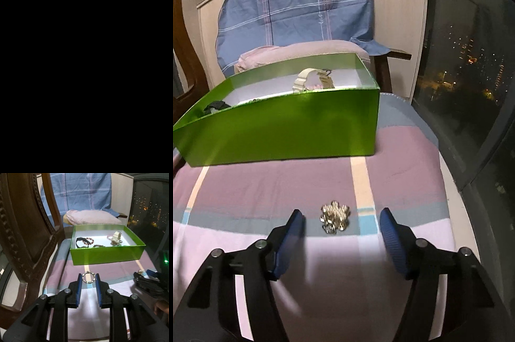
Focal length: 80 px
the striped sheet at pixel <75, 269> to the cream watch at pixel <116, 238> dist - 217 mm
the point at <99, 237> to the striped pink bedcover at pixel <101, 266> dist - 198 mm
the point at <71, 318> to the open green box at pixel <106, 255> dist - 212 mm
